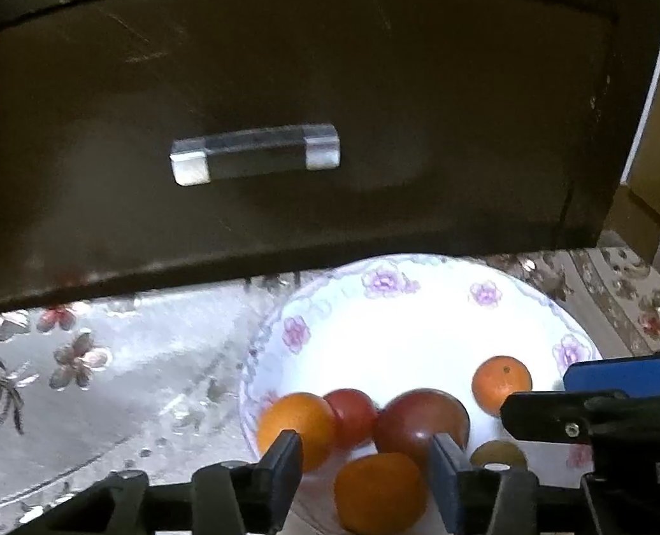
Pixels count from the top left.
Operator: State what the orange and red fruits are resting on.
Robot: A white plate with flowers
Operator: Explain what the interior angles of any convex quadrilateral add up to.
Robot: They add up to 360 degrees.
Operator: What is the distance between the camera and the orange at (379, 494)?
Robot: 15.1 cm
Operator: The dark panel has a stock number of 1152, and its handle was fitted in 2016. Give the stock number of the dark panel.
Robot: 1152
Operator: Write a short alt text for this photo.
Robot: Round fruits sit on a white floral plate in front of a dark panel with a metallic handle.
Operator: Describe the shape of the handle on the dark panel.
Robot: A straight, rectangular bar
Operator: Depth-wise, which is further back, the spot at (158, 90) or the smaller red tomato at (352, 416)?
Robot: the spot at (158, 90)
